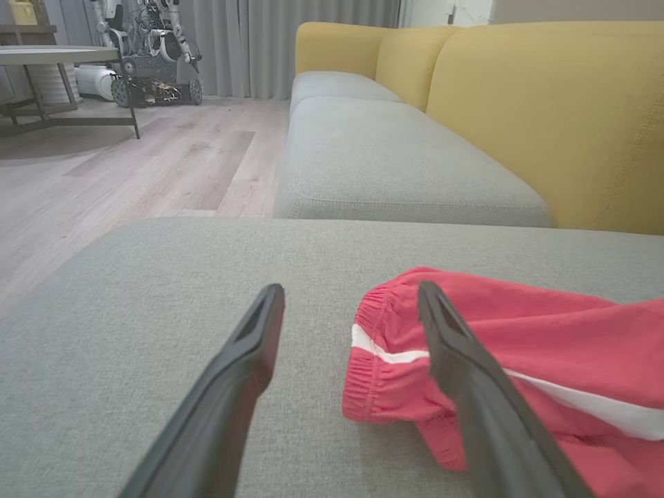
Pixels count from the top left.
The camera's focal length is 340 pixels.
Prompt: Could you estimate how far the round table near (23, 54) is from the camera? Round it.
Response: approximately 60 in

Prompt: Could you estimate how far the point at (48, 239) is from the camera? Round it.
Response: approximately 42 in

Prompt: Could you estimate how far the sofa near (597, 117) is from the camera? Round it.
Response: approximately 24 in

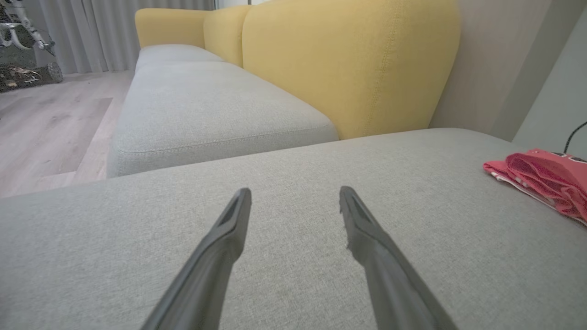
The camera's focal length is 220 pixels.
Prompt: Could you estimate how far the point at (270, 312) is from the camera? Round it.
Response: approximately 6 in

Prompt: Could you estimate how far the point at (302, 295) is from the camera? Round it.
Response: approximately 6 in

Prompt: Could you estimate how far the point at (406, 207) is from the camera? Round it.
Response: approximately 10 in

